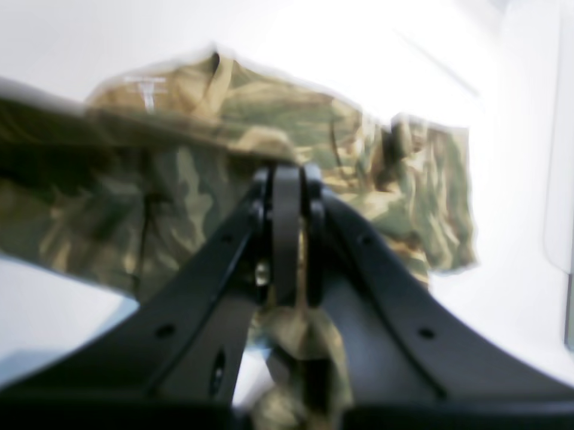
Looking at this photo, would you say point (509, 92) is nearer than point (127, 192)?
No

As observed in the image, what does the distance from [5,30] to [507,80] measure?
2.044 ft

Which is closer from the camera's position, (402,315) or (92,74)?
(402,315)

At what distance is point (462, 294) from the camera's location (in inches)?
14.80

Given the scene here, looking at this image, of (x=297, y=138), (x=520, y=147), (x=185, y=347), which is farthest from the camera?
(x=520, y=147)

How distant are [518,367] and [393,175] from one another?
12.60 inches

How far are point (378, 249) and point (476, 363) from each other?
0.03 meters

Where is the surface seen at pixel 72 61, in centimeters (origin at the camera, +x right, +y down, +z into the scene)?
(-16.9, -12.1, 26.2)

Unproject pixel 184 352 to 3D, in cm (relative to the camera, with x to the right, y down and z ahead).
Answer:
(-1.7, 2.2, 5.3)

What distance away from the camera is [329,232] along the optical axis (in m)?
0.09

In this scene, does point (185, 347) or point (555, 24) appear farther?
point (555, 24)

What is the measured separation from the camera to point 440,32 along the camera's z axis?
1.525ft

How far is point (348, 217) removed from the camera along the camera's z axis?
9.2 centimetres

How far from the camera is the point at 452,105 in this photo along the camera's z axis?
0.44 meters

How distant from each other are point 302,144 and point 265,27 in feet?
0.44

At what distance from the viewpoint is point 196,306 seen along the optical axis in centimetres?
6.3

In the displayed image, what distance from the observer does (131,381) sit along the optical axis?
4.7 cm

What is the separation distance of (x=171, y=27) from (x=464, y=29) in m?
0.43

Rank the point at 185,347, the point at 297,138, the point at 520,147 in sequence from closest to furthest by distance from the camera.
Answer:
the point at 185,347 → the point at 297,138 → the point at 520,147

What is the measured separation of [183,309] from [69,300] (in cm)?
21.5

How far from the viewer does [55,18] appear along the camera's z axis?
0.861ft

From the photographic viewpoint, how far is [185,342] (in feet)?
0.18

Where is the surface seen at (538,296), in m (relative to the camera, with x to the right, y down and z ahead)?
(0.338, 0.110, 0.430)
